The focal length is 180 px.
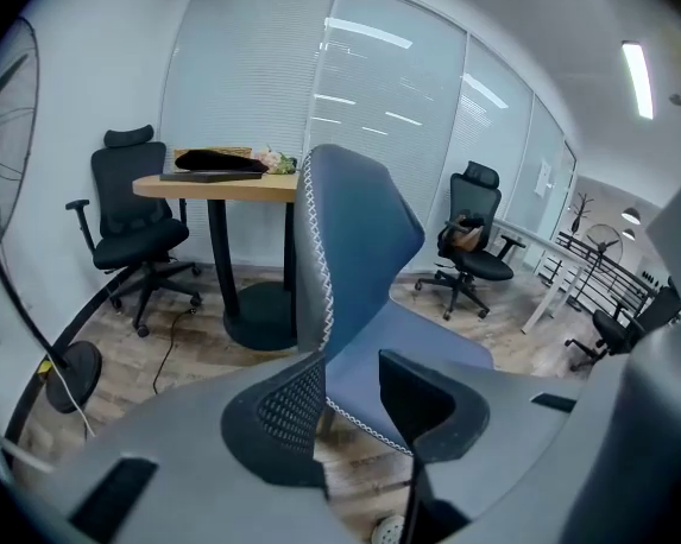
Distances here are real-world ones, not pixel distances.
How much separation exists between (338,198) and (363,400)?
338 mm

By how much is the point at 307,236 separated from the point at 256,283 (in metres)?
1.164

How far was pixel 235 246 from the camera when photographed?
1215 mm

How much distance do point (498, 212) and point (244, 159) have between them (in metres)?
2.256

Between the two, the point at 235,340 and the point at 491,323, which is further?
the point at 491,323

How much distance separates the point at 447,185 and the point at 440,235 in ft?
1.436

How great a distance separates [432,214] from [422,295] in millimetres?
685

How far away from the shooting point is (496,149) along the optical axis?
110.0 centimetres

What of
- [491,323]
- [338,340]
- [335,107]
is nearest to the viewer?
[338,340]

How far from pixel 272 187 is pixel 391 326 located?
1.376 ft

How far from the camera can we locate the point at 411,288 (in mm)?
1427

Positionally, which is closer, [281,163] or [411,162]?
[281,163]

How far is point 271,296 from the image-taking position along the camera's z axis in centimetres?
106.5

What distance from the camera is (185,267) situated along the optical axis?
1.040 m

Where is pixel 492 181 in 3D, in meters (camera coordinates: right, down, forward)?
(1.231, -0.736, 1.074)

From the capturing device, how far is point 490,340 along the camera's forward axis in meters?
0.994

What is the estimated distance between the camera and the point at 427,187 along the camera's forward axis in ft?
4.035

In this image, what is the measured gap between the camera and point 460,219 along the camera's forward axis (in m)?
1.128

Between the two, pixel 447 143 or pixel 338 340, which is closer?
pixel 338 340

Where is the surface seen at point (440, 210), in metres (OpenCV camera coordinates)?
(0.851, -0.523, 1.353)

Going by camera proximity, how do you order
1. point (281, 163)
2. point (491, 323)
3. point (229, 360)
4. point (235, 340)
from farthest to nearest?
1. point (491, 323)
2. point (235, 340)
3. point (229, 360)
4. point (281, 163)

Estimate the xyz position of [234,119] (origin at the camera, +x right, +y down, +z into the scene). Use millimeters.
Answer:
(-660, -926, 800)

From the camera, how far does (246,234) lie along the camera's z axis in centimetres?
118.3
